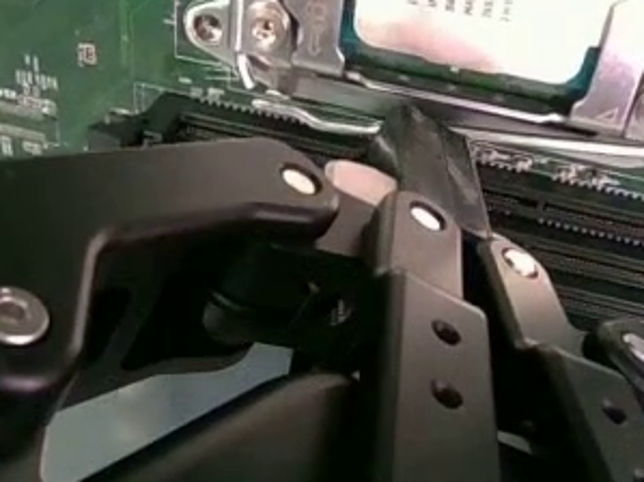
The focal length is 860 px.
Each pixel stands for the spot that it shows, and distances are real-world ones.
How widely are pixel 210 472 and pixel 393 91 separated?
9.2 cm

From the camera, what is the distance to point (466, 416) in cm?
8.3

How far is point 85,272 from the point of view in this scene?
3.29 inches

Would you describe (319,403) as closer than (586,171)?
Yes

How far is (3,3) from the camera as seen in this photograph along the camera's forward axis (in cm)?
16.8

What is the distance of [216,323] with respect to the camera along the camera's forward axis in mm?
112

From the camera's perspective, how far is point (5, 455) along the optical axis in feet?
0.243

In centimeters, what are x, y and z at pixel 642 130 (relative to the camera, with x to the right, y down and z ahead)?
(5.5, -1.9, 14.4)

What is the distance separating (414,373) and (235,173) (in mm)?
37

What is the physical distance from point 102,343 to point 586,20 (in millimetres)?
89

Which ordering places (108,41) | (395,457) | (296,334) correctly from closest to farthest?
(395,457) → (296,334) → (108,41)

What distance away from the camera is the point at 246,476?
0.076 metres

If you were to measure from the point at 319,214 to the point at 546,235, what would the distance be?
7.0cm

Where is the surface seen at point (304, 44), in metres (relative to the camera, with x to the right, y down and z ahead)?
(-0.003, -0.035, 0.149)

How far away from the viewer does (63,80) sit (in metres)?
0.176

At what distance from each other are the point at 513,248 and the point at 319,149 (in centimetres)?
5.1

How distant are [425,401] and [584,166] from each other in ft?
0.290

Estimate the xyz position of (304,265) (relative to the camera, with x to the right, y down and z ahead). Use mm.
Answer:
(-2, 3, 111)

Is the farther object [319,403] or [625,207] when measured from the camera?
[625,207]

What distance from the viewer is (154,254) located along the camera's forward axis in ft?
0.313

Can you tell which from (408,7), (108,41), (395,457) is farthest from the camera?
(108,41)

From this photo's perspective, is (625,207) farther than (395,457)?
Yes

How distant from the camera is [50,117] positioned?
0.596 feet
